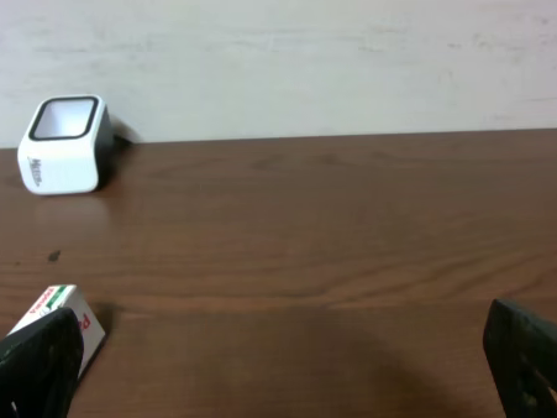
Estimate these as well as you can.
Want to know: the small white box-shaped scanner or the box @ 61,294, nearer the gripper tips? Answer in a sentence.
=> From the fingertips, the nearer of the small white box-shaped scanner and the box @ 61,294 is the box.
